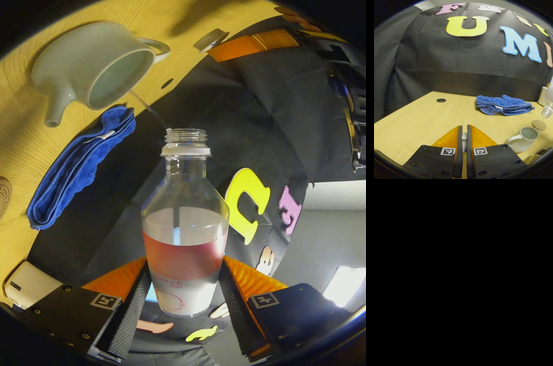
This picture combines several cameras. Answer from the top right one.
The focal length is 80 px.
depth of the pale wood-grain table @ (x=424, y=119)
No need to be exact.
26cm

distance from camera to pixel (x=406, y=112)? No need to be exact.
28cm

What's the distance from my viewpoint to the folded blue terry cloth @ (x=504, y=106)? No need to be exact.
37cm

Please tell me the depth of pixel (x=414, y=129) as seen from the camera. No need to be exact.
19cm

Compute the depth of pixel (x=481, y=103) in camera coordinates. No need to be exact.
40cm

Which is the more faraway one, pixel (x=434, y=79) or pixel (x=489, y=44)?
pixel (x=434, y=79)

